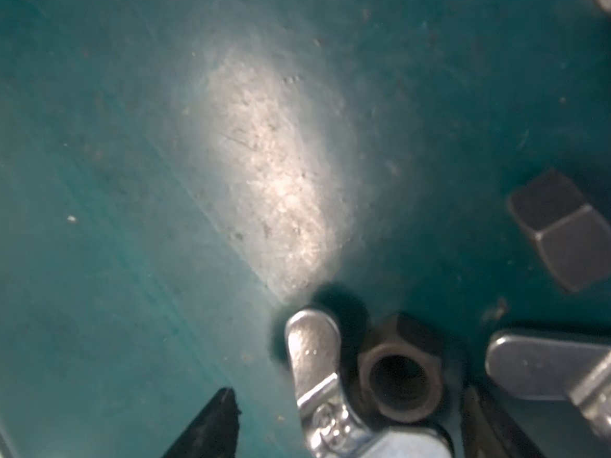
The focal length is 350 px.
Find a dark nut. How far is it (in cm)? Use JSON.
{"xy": [402, 348], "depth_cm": 8.6}
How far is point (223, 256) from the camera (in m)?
0.104
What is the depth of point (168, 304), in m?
0.113
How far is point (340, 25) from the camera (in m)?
0.082
